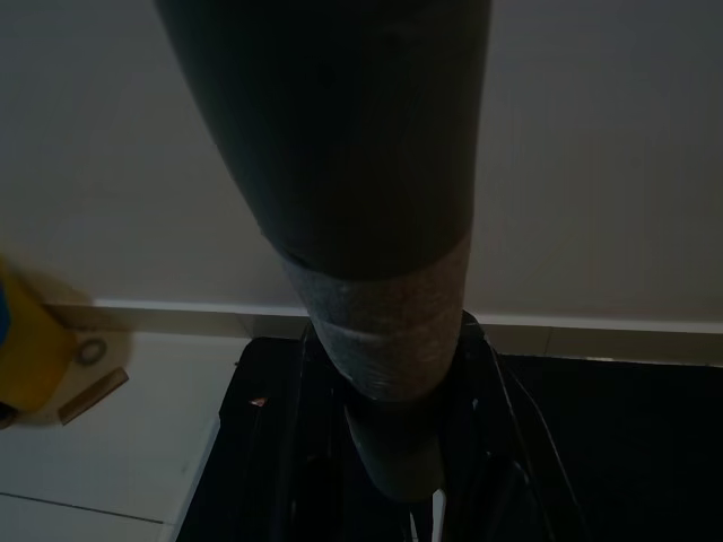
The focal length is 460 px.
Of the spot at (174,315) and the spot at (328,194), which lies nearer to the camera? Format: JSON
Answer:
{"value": "spot at (328,194)"}
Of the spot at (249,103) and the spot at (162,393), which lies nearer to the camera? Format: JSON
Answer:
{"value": "spot at (249,103)"}
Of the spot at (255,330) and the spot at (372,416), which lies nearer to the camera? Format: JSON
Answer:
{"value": "spot at (372,416)"}
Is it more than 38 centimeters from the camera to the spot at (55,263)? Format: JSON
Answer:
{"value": true}
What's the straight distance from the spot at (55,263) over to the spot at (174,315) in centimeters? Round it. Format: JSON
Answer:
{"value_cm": 22}
